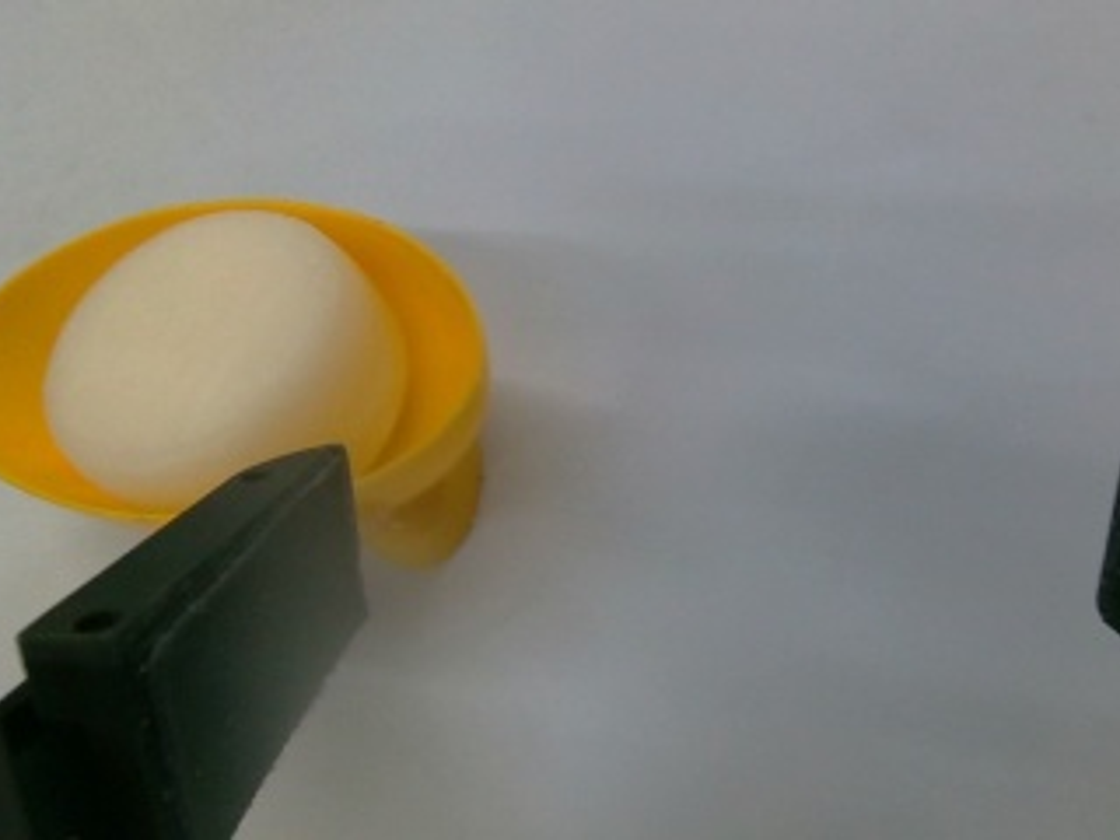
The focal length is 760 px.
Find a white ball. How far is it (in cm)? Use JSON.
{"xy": [229, 362], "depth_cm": 14.0}
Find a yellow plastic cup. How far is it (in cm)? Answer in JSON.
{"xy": [418, 484], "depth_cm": 14.5}
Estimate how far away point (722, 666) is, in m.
0.162
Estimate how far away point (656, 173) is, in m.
0.228
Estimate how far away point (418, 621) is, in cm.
17.8
